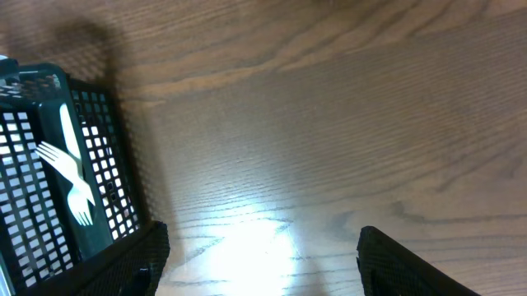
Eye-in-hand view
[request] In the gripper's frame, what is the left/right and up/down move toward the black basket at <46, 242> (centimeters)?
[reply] 25.7 left, 16.5 down
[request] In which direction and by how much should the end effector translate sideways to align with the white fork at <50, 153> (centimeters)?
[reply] 25.8 left
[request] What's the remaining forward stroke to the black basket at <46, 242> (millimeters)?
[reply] 166
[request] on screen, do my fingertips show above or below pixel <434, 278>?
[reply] above
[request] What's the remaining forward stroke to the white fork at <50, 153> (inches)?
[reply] 8.5
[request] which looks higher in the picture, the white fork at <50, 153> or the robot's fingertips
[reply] the white fork at <50, 153>
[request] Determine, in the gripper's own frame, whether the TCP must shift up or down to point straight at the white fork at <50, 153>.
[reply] down
